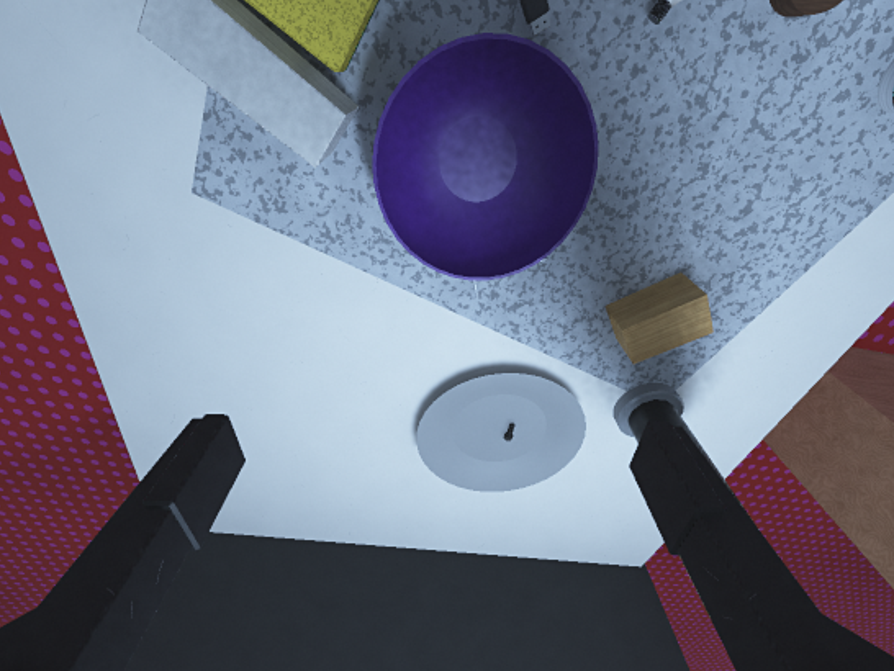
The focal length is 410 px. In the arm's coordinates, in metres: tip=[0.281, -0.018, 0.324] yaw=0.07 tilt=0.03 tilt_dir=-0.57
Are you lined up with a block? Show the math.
Block: at (246, 63)
Spot straight below the gripper: (434, 146)
Offset right in the image ≈ -0.128 m
Offset up in the image ≈ 0.057 m
Image right, in the arm's axes = (cos(yaw), sin(yaw)) = (cos(0.07), sin(0.07)) = (0.998, 0.070)
Image up, in the arm's axes = (-sin(yaw), cos(yaw)) = (-0.070, 0.998)
Move = offset right × image right + offset up × image up = -0.128 × (0.998, 0.070) + 0.057 × (-0.070, 0.998) = (-0.132, 0.048) m
Goal = tip + move = (0.281, -0.018) + (-0.132, 0.048) = (0.149, 0.030) m
Distance to move = √((-0.132)² + 0.048²) = 0.140 m
Lined up (within 0.02 m)? 0.140 ≥ 0.02, so no
